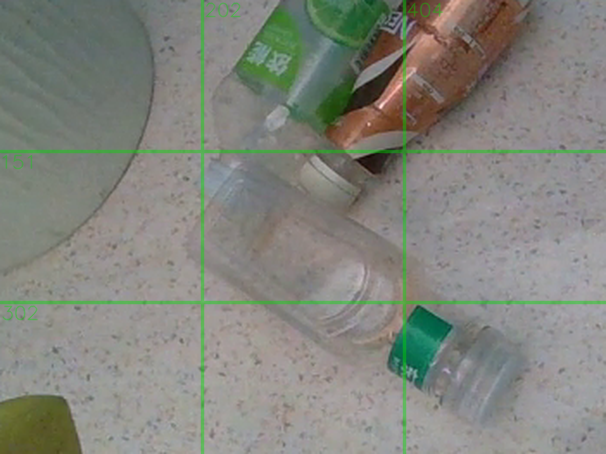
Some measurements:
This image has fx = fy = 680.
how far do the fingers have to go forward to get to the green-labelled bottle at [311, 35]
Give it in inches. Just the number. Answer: 10.9
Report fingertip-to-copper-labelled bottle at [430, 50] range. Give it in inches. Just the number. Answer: 10.2
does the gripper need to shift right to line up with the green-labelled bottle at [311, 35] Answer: No.
